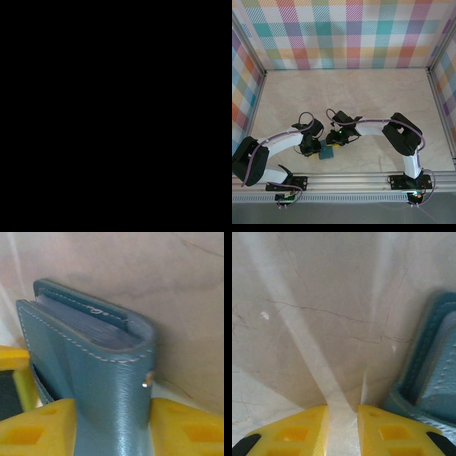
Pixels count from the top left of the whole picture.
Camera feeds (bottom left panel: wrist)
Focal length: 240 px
How far laterally do the gripper fingers have to travel to be aligned with the card holder at pixel (93, 357)?
Answer: 6 mm left
